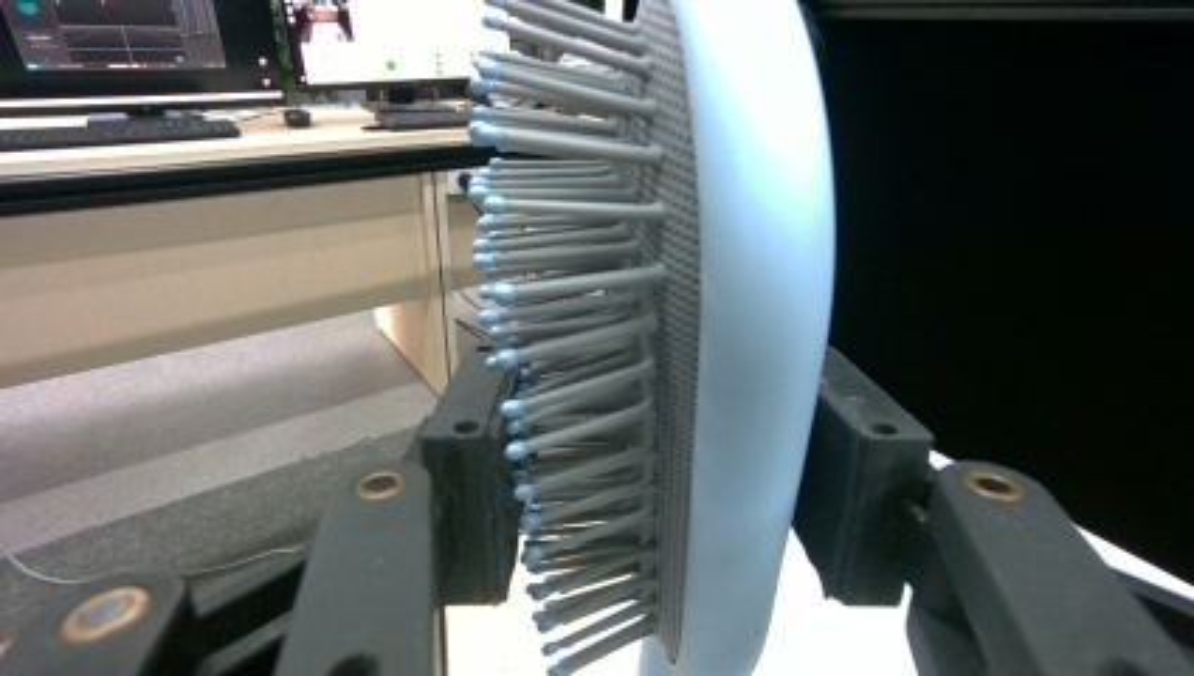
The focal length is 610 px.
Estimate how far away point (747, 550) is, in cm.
7.6
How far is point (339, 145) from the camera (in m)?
0.921
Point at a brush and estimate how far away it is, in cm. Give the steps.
Position in the image: (651, 190)
Edge pixels: (494, 338), (823, 338)
Apparent size = 823 − 494 = 329 px
True size ≈ 4.1 cm
Depth = focal length × true size ÷ apparent size = 610 × 4.1 ÷ 329 = 7.6 cm
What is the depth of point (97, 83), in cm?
138.9
